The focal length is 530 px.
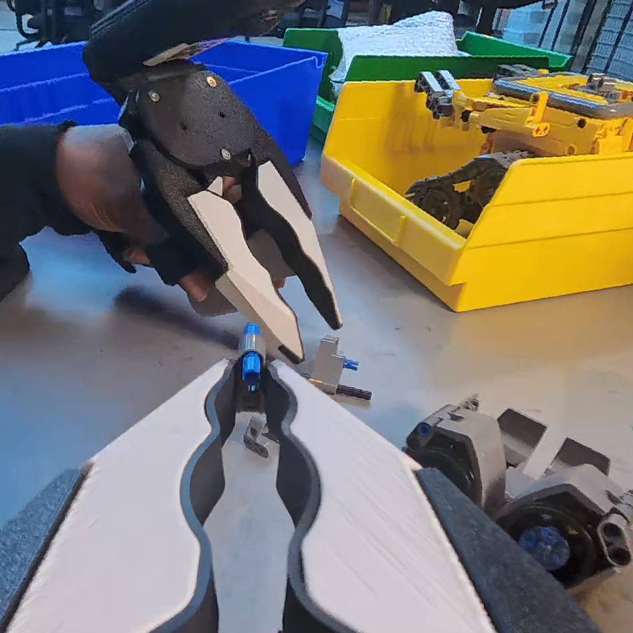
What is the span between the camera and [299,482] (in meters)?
0.099

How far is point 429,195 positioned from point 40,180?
0.293m

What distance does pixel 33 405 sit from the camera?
25.4 centimetres

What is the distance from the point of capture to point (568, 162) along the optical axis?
0.334 metres

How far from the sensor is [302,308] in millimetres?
367

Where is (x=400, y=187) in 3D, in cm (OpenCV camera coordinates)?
(7.4, -11.4, 53.8)

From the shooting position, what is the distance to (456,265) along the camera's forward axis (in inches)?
13.72

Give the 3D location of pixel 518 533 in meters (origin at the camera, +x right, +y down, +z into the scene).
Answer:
(0.073, 0.080, 0.190)

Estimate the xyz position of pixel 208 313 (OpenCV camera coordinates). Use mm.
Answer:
(-66, 0, 312)

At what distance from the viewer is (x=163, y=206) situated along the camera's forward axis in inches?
10.40

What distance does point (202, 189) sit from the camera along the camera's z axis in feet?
0.924

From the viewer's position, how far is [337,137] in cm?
49.1

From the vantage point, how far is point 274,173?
12.72 inches
